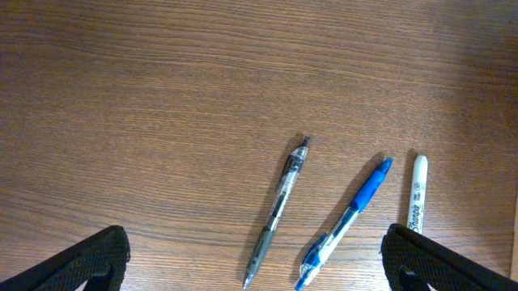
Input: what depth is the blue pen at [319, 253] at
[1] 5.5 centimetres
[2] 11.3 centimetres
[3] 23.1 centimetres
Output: 3
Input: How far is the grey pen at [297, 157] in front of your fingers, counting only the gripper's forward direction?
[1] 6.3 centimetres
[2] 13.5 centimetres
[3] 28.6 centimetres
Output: 2
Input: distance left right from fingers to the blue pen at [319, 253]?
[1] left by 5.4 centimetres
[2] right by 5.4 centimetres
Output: 2
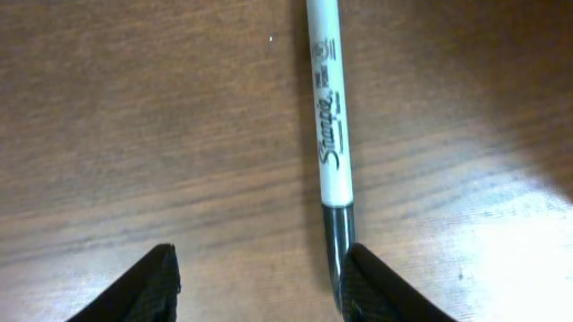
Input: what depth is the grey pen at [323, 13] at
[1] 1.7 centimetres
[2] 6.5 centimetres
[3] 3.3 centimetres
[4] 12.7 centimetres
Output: 4
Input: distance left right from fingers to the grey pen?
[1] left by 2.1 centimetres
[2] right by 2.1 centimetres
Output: 2
